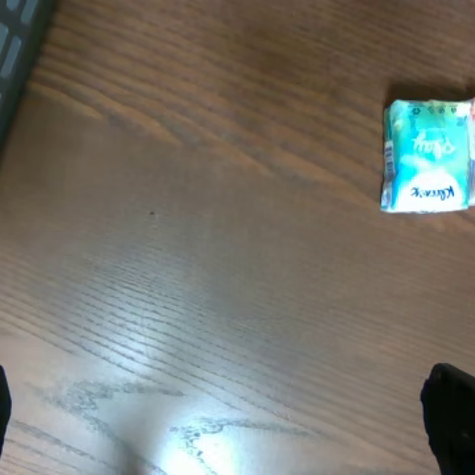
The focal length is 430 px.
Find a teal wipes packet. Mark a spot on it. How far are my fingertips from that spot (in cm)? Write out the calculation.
Where the fingertips would meet: at (208, 390), depth ≈ 9.5 cm
Teal wipes packet: at (426, 126), depth ≈ 28.1 cm
Forward = object depth - fingertip depth = 28.1 - 9.5 = 18.6 cm
Right of the fingertips ≈ 14.3 cm
Down from the fingertips ≈ -10.8 cm
Distance = sqrt(forward^2 + right^2 + down^2) = sqrt(18.6^2 + 14.3^2 + (-10.8)^2) = 25.8 cm
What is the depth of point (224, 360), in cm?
33.4
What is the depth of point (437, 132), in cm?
28.1
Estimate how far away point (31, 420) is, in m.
0.34
